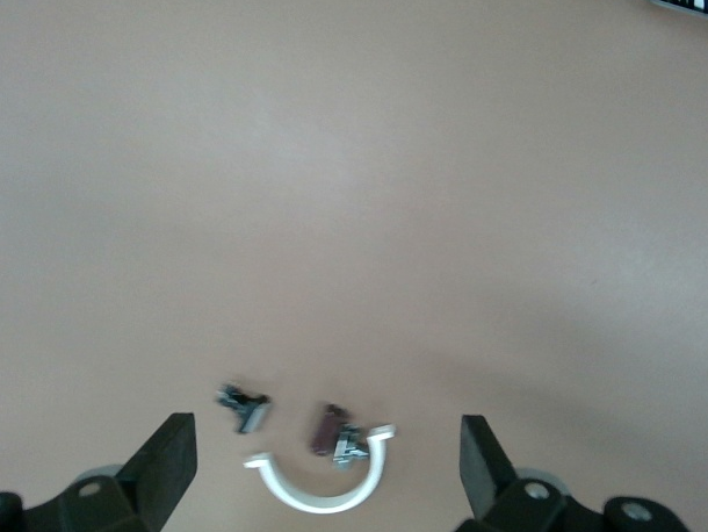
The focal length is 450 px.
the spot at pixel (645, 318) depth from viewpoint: 0.525 m
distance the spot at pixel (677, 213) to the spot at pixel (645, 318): 0.127 m
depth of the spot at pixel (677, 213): 0.509 m
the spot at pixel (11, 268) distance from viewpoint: 0.641 m
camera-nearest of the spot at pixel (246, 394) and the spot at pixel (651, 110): the spot at pixel (651, 110)
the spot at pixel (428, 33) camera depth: 0.529 m
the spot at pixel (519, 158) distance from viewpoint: 0.529 m
